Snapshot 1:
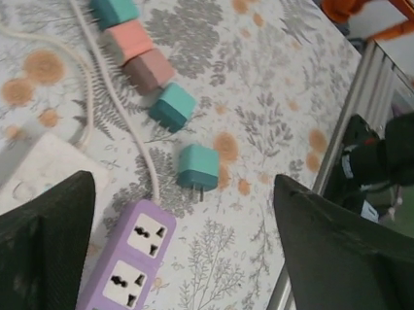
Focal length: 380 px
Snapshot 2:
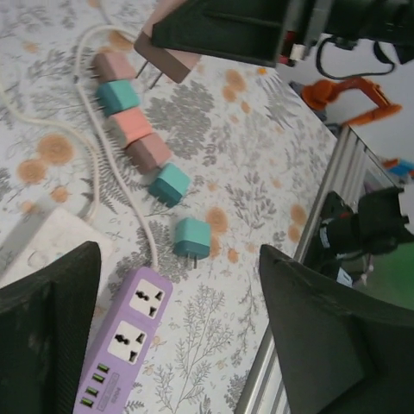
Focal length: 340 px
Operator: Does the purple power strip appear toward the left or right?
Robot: left
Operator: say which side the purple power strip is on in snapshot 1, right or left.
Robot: left
